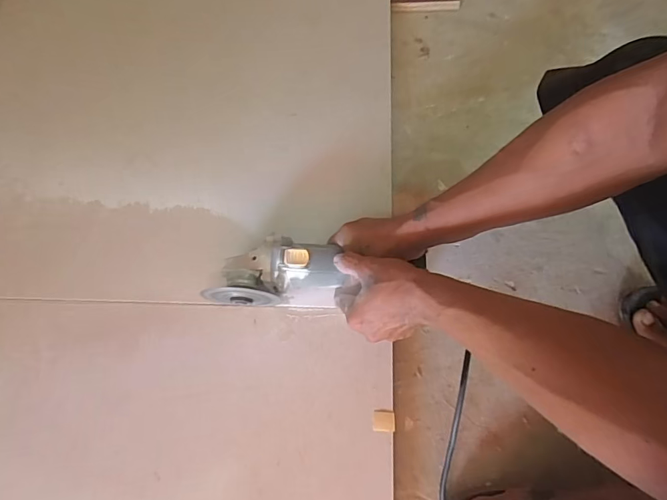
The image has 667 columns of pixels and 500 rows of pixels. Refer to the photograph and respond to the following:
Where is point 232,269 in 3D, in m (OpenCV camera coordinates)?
(-0.128, 0.024, 0.542)

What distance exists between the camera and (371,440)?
20.40 inches

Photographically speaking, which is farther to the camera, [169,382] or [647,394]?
[169,382]

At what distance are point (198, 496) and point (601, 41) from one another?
3.169 ft

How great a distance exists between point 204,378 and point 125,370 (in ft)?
0.358

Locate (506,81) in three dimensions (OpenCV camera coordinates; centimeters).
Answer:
(30.5, -29.7, 75.1)

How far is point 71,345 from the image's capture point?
58.7cm

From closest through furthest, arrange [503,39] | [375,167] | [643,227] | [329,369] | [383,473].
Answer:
1. [643,227]
2. [383,473]
3. [329,369]
4. [375,167]
5. [503,39]

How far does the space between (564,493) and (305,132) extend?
0.586 meters

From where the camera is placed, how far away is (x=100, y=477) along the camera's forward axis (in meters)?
0.518

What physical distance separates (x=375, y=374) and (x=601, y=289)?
344 millimetres

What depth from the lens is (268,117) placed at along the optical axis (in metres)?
0.724

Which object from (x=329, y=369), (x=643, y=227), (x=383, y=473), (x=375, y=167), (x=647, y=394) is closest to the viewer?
(x=647, y=394)

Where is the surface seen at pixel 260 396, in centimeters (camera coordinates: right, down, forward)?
(-9.3, 18.6, 54.3)

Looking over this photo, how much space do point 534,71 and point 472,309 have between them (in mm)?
604

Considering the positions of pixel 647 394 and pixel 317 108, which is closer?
pixel 647 394

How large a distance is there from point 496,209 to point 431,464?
1.072 ft

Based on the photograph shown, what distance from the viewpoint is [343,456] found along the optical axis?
1.683 ft

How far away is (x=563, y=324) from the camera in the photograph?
0.959 ft

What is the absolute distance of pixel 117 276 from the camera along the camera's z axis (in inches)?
24.53

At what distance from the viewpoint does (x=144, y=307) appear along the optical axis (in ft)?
1.972

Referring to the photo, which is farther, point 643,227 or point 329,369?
point 329,369

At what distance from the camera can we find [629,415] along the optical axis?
0.718 feet
